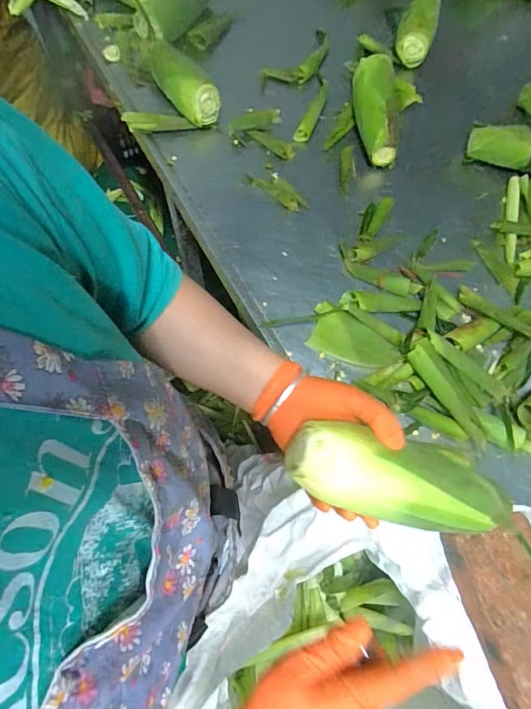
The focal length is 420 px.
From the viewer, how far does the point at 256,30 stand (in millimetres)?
993

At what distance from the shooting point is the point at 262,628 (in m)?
0.527

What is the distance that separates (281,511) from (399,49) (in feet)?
2.843

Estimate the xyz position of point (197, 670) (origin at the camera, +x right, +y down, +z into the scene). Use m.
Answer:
(-0.083, 0.383, 0.500)

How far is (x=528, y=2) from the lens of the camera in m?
0.944

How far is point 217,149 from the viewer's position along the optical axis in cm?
75.3

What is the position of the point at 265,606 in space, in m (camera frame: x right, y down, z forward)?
(-0.001, 0.324, 0.533)

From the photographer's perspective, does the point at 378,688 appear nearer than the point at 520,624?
Yes

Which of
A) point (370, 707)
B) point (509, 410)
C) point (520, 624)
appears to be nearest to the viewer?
point (370, 707)

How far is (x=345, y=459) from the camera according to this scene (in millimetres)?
338

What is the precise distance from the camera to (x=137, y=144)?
0.766m

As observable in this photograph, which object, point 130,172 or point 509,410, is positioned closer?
point 509,410

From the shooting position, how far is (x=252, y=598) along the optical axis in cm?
51.7

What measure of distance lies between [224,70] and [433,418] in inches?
38.54

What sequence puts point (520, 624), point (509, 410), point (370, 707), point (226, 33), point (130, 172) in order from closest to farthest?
point (370, 707) → point (520, 624) → point (509, 410) → point (130, 172) → point (226, 33)

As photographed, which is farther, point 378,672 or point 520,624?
point 520,624

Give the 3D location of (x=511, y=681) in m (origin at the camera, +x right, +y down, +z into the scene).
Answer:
(0.281, 0.373, 0.474)

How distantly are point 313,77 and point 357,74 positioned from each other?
8.2 centimetres

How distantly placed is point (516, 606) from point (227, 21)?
1201 mm

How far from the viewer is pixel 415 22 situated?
799mm

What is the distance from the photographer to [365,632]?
1.043ft

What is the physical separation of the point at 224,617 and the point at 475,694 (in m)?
0.329

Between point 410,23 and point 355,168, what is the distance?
31.8 cm
